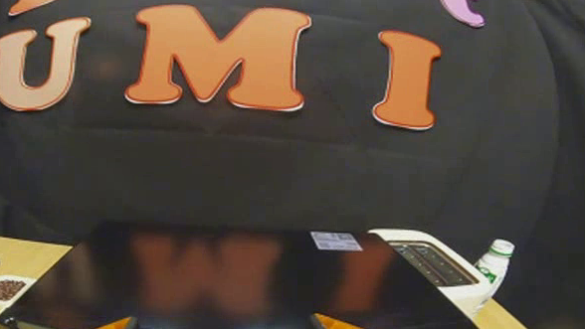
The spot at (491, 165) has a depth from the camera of 78.0 cm.
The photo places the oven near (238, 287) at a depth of 22.0 cm.
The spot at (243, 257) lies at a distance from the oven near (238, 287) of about 5.5 cm.
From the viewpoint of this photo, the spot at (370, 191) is 76.5 cm away.
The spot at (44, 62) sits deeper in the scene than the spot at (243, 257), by 32.4 cm.
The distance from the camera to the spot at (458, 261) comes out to 39.5 cm.
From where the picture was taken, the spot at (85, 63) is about 62.2 cm away.
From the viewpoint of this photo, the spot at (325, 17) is 69.5 cm away.
